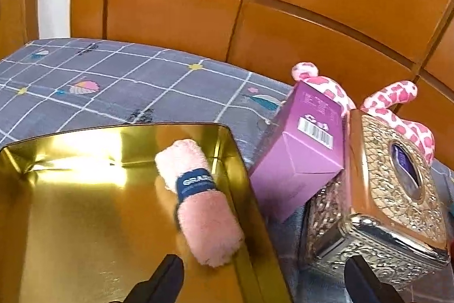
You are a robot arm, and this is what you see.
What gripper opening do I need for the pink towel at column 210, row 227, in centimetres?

4.1cm or so.

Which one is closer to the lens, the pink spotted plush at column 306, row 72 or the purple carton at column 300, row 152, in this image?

the purple carton

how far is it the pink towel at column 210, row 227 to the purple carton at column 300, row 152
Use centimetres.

I get 9.2cm.

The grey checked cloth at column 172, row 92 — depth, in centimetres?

Depth: 35.4cm.

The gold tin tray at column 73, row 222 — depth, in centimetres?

I'd say 18.7cm.

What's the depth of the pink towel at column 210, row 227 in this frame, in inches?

Looks like 7.4in.

